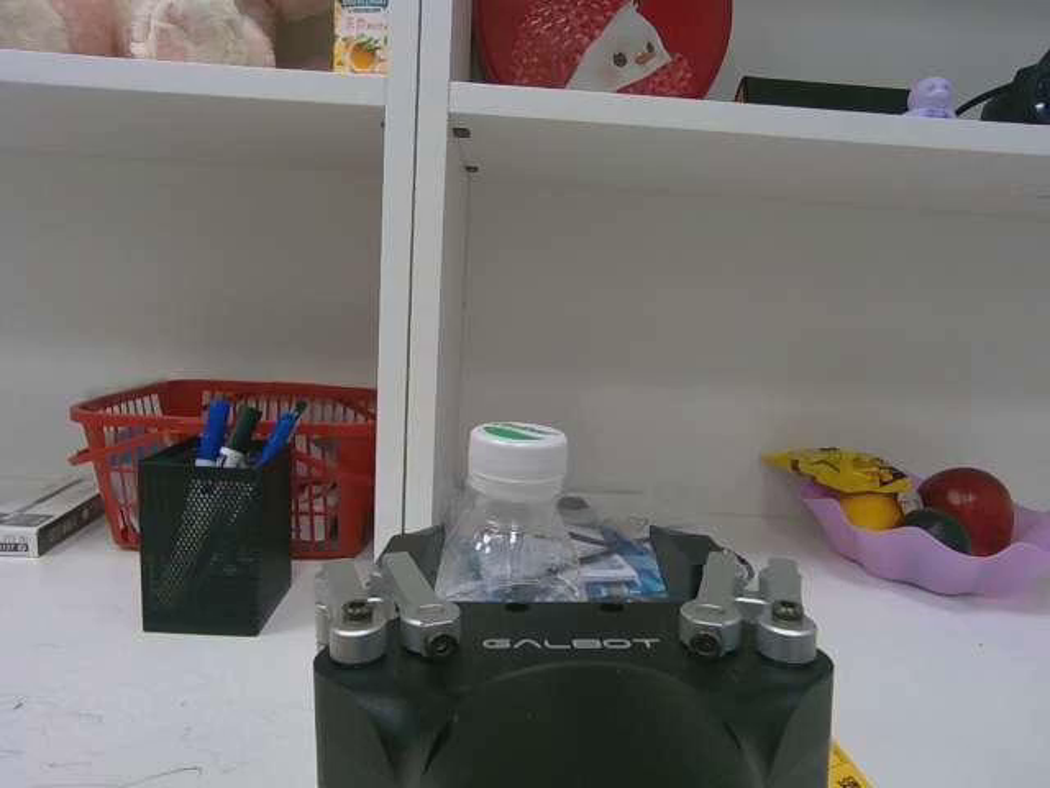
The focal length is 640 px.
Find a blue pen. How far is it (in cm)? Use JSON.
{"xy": [214, 435], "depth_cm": 44.1}
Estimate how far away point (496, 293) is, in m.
0.642
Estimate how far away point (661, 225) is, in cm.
63.3
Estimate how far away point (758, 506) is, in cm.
68.6
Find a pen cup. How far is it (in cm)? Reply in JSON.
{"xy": [217, 524], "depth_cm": 38.9}
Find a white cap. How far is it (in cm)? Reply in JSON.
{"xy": [519, 460], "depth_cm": 20.6}
